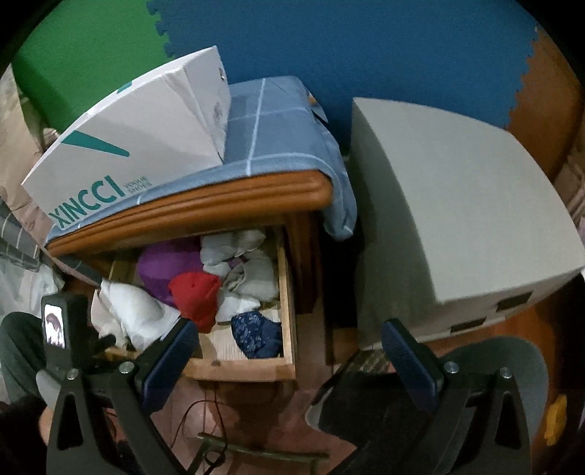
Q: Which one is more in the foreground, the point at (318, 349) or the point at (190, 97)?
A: point at (190, 97)
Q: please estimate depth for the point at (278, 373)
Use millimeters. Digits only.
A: 256
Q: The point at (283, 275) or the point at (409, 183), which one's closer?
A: point at (409, 183)
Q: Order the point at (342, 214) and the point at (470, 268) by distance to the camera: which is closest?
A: point at (470, 268)
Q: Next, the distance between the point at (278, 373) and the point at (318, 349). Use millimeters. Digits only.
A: 323
